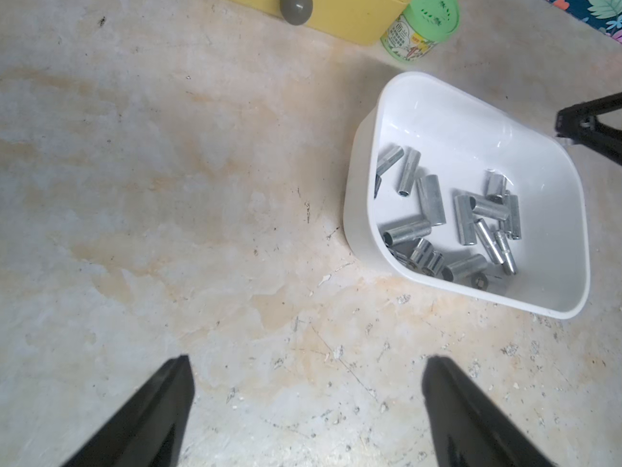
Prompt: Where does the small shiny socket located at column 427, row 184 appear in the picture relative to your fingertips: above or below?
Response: In the picture, the small shiny socket located at column 427, row 184 is above the fingertips.

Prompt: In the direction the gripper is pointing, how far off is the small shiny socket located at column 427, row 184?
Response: About 22.6 centimeters along the axis.

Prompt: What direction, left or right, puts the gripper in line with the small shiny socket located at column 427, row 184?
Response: Looks like right.

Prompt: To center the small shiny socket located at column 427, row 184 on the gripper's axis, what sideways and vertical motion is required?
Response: You'd move 11.0 centimeters to the right and 5.2 centimeters down.

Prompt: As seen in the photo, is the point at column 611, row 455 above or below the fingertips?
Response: In the photo, the point at column 611, row 455 is below the fingertips.

